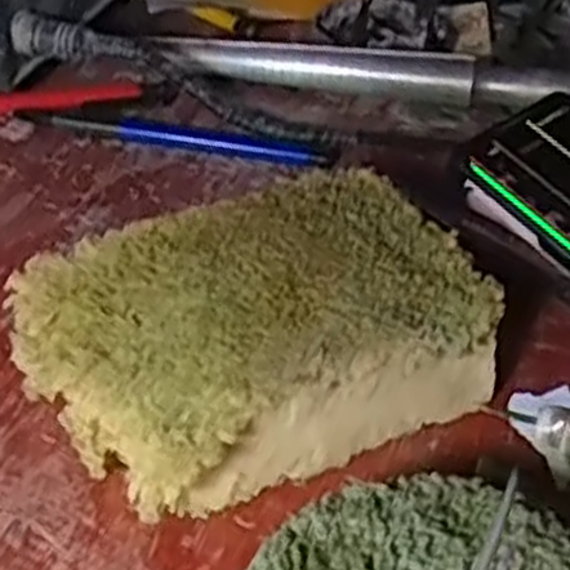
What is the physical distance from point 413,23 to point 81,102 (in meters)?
0.18

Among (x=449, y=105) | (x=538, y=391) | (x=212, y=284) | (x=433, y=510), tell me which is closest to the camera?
(x=433, y=510)

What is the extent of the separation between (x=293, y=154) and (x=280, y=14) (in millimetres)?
128

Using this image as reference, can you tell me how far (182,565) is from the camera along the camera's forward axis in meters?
0.28

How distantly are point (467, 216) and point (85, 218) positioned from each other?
0.15 metres

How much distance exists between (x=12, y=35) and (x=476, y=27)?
230 mm

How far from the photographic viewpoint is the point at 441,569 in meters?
0.23

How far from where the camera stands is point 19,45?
42.5 cm

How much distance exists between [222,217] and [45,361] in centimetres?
7.5

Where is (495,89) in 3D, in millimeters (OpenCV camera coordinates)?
(96, -89, 450)

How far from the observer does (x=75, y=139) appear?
42.3 centimetres

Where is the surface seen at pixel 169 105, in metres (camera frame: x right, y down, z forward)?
(-0.052, -0.081, 0.447)

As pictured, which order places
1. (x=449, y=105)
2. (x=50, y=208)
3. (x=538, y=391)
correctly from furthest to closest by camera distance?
1. (x=449, y=105)
2. (x=50, y=208)
3. (x=538, y=391)

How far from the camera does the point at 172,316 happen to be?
0.30m

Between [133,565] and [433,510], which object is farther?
[133,565]

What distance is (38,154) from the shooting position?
416 mm

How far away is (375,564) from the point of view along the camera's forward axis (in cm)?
23.6

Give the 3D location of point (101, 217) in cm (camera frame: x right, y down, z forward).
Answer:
(-7.2, -2.7, 39.1)

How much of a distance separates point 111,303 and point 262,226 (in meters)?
0.06

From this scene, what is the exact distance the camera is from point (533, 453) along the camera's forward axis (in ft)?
1.05

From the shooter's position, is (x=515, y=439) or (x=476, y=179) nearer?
(x=515, y=439)

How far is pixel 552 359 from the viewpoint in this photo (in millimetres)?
353

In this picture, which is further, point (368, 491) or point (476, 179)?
point (476, 179)
